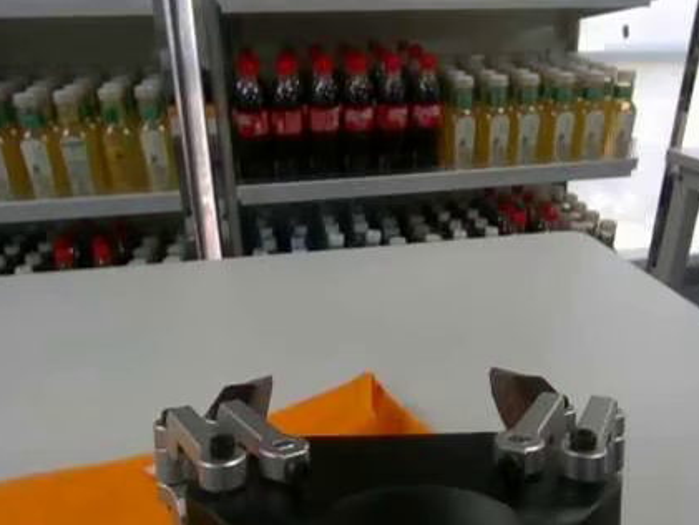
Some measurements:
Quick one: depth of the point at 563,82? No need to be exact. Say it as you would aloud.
One thousand one hundred thirty-one millimetres

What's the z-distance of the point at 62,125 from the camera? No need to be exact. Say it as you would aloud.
One thousand forty-six millimetres

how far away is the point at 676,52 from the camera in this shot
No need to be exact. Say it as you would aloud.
One thousand six hundred seventy millimetres

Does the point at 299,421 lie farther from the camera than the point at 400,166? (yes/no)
No

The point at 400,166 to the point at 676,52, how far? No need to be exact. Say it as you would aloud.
One thousand one hundred thirty-three millimetres

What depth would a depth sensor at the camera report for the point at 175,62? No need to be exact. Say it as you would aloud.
Nine hundred three millimetres

